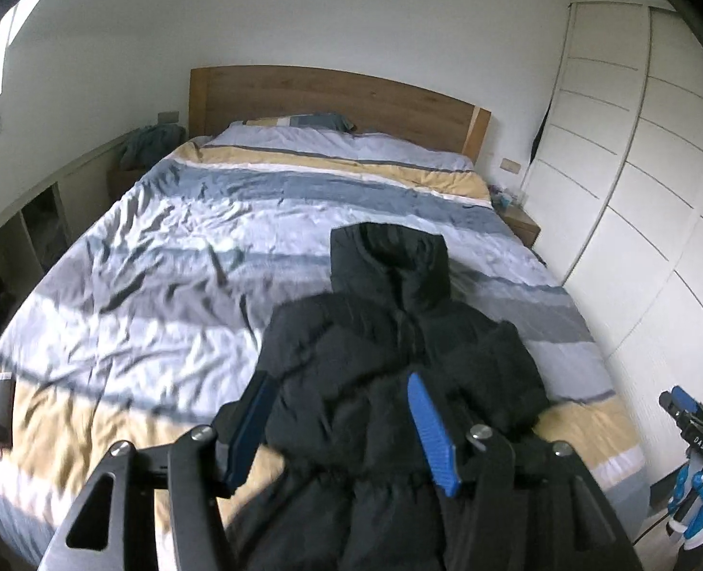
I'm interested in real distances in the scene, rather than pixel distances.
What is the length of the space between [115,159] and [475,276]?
1930 mm

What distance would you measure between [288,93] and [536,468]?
183.6 centimetres

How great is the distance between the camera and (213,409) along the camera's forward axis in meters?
0.390

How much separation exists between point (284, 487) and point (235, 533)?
0.300 ft

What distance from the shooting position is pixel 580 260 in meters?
1.339

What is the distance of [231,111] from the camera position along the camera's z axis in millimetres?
1428

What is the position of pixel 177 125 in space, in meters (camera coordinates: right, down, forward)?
(-1.073, -1.018, 1.405)

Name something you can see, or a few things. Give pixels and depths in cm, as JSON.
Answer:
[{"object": "black puffer coat", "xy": [394, 383], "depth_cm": 38.5}, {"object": "bed", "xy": [164, 283], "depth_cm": 57.0}]

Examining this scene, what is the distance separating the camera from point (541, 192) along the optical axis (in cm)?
167.2

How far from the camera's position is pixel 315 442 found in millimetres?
335

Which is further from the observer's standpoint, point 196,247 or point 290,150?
point 290,150

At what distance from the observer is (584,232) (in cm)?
130.0

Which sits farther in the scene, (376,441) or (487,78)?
(487,78)

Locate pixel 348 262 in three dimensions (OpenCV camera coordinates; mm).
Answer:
(-6, -52, 651)

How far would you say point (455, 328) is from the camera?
1.866ft

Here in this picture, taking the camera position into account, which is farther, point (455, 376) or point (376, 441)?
point (455, 376)

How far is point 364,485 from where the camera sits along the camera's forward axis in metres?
0.306

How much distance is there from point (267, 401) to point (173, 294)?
1.877 ft
